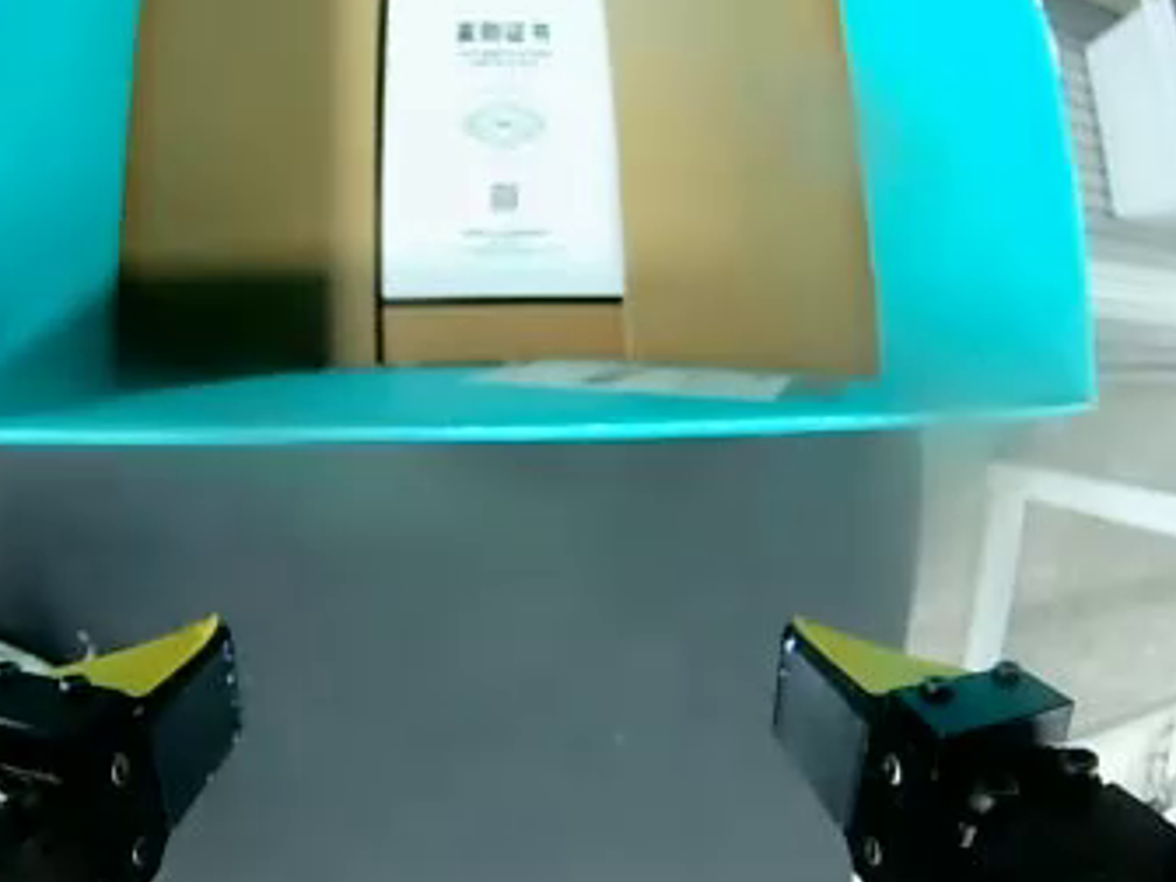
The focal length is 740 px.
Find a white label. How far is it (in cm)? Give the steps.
Pixel: (498, 145)
Endpoints: (383, 143), (614, 143)
Apparent size = 614 − 383 = 231 px
Actual size ≈ 11.2 cm
Depth = focal length × actual size / apparent size = 740 × 11.2 / 231 = 35.9 cm
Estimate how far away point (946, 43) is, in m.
0.251
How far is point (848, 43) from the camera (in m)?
0.339
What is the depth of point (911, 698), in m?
0.074
